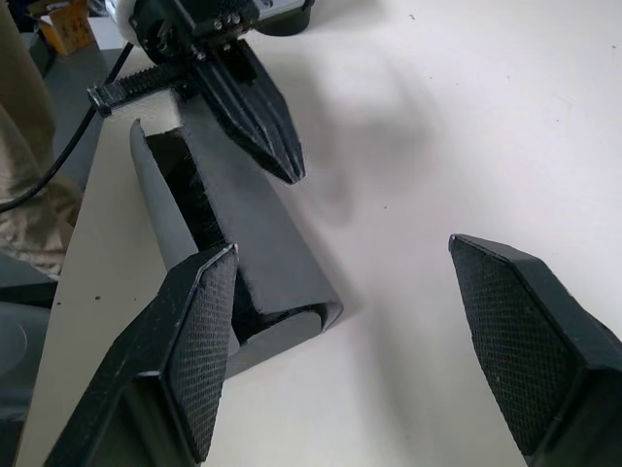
How far from the camera would you say pixel 88,205 is? [centimetres] No need to be exact. Digits only. 23
hey which is further back, pixel 400,224 or pixel 477,334 pixel 400,224
Compared with pixel 405,440, is pixel 378,161 farther from the camera? Yes.
Tell me how far into the scene pixel 363,388 sits, measured from the camera. [centimetres] No need to be exact. Digits only. 17
